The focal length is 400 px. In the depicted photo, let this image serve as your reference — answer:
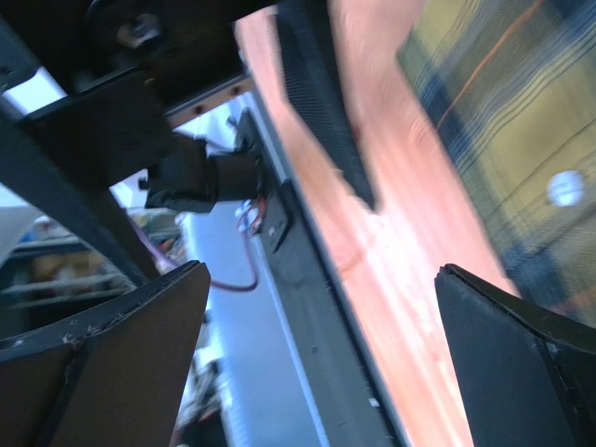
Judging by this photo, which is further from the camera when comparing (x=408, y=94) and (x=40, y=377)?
(x=408, y=94)

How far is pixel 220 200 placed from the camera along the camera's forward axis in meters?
0.492

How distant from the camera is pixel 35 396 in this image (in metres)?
0.065

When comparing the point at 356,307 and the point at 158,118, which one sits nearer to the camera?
the point at 158,118

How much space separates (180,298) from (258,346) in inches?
19.99

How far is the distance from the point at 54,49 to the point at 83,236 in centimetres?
6.4

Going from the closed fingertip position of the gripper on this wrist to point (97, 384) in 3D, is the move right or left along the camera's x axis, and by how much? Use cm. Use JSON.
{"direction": "left", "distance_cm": 4.8}

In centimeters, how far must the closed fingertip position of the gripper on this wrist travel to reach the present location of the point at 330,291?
25.6

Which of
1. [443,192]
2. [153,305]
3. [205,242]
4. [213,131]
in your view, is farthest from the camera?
[205,242]

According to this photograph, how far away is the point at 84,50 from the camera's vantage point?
144mm

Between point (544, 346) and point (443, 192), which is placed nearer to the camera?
point (544, 346)

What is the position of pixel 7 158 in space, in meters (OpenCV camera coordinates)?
(-0.084, -0.019, 0.120)

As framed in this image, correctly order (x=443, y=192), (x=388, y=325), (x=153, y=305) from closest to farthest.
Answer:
1. (x=153, y=305)
2. (x=443, y=192)
3. (x=388, y=325)

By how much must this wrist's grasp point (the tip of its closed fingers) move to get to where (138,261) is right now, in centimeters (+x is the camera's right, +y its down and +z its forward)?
(-6.4, -0.3, -0.7)

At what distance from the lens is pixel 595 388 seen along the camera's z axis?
0.058m

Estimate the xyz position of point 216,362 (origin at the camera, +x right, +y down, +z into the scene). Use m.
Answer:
(-0.171, 0.293, 0.856)

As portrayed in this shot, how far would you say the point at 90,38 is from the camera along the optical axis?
142mm

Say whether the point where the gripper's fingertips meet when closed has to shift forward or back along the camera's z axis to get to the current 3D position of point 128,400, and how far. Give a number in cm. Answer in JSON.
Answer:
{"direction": "back", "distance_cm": 5.6}

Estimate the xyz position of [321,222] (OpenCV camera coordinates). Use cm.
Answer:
(2.4, -0.1, 40.4)

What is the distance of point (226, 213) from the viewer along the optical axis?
0.714 metres

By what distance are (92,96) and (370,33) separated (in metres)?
0.228

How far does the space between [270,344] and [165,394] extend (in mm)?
461

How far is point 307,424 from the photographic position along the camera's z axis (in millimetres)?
467

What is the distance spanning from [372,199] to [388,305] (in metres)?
0.170

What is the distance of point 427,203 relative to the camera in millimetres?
265

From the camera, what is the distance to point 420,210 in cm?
27.2

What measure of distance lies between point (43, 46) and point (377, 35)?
0.230m
